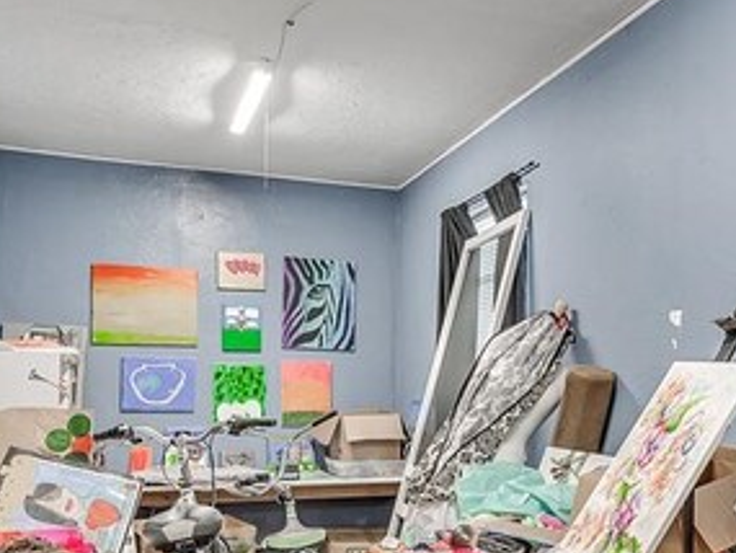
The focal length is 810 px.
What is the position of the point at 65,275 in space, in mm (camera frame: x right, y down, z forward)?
(-1739, 25, 5148)

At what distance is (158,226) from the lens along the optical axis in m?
5.30

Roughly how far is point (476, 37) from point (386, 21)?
36 cm

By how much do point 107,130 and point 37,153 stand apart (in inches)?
29.0

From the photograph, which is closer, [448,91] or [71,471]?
[71,471]

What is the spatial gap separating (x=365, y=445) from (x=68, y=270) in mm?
2047

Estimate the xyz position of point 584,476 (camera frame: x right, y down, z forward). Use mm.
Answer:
(705, 648, 2498)

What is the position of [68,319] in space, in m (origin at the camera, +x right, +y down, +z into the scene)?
(-1.73, 0.28, 5.12)

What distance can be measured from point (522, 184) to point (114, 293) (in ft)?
8.80

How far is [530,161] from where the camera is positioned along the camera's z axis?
12.2 feet

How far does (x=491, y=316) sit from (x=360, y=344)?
1750mm

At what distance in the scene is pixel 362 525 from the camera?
5.14 metres

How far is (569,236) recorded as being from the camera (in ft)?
10.8

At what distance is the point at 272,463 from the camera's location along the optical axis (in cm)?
510

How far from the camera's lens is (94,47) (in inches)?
141

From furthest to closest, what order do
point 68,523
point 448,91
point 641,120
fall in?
point 448,91
point 641,120
point 68,523

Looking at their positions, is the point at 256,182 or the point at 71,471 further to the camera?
the point at 256,182

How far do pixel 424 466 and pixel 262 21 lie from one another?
1904 millimetres

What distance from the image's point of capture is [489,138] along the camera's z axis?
4214 mm

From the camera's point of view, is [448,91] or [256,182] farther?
[256,182]

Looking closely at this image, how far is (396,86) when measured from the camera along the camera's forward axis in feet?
12.6

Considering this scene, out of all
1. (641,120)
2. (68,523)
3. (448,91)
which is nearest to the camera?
(68,523)

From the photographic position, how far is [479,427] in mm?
3311
